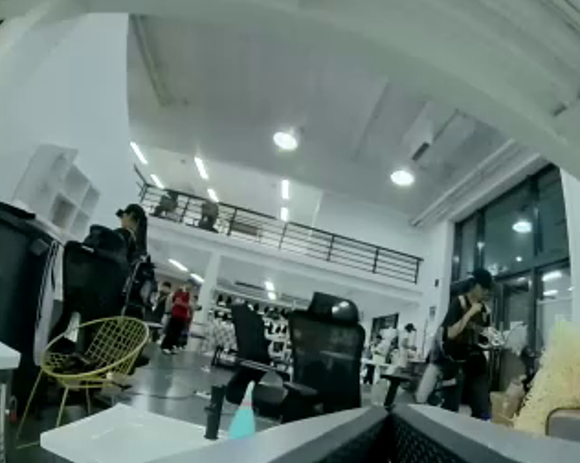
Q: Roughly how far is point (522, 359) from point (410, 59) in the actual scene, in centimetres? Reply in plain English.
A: A string stretched from point (522, 359) to point (410, 59) would measure 410.6 centimetres.
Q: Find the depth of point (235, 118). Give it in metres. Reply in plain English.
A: Measured from the camera, point (235, 118) is 6.796 metres away.
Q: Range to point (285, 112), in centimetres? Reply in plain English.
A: The estimated depth of point (285, 112) from the camera is 628.4 centimetres.
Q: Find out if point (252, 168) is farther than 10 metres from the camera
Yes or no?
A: no
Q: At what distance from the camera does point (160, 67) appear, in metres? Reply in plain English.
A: Point (160, 67) has a depth from the camera of 6.110 metres.
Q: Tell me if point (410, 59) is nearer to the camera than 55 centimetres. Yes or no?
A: no
